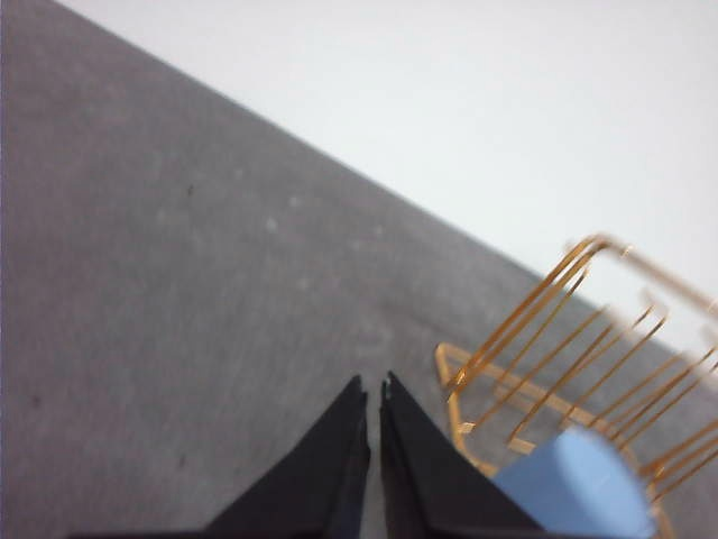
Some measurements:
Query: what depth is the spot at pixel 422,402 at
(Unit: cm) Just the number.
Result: 39.6
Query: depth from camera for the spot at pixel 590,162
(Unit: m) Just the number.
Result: 0.740
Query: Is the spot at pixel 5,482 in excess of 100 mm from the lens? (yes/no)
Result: yes
